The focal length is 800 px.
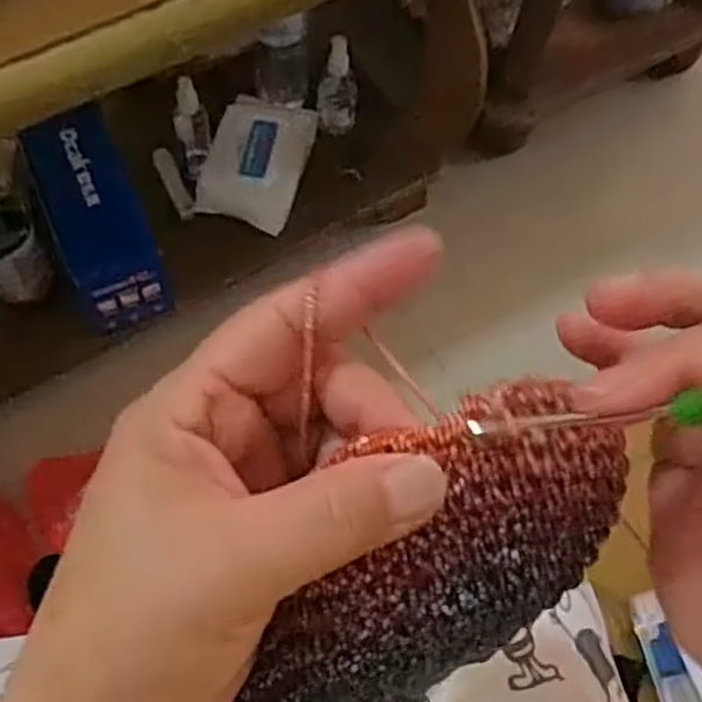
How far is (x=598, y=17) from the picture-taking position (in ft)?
3.462

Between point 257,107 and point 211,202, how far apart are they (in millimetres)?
131

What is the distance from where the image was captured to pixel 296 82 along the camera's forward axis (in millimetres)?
961

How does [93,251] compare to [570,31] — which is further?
[570,31]

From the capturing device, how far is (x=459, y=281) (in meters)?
1.183

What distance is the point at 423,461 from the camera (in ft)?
0.588

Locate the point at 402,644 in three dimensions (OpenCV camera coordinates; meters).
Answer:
(0.013, 0.075, 0.198)

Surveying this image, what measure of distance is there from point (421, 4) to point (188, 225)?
356 mm

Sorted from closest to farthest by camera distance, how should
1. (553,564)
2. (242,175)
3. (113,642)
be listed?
(113,642), (553,564), (242,175)

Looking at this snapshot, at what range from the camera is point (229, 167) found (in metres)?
0.901

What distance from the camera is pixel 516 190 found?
116.3cm

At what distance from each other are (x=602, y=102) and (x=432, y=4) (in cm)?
30.9

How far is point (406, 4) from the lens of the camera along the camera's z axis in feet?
3.034

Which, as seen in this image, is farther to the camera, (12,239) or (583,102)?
(583,102)

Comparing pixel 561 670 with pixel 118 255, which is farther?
pixel 118 255

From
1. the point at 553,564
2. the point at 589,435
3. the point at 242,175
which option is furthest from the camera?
the point at 242,175

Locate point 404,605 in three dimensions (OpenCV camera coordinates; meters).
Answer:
(0.013, 0.062, 0.191)

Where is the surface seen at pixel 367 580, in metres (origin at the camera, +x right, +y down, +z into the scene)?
(0.004, 0.054, 0.186)

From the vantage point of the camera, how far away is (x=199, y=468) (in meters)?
0.184

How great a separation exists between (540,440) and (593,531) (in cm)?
4.7

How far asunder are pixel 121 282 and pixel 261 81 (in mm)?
312

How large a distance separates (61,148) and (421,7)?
0.431 metres

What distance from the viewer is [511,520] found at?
7.95 inches
